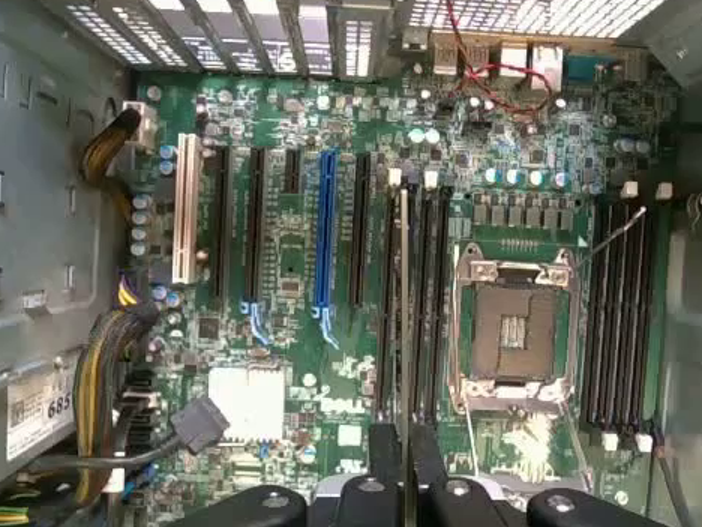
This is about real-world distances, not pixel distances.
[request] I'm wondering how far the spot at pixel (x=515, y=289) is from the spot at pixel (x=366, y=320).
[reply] Looks like 3.5 inches.
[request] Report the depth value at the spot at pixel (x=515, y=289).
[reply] It's about 13.7 inches away.
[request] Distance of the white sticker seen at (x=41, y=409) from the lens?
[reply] It's roughly 10.7 inches from the lens.
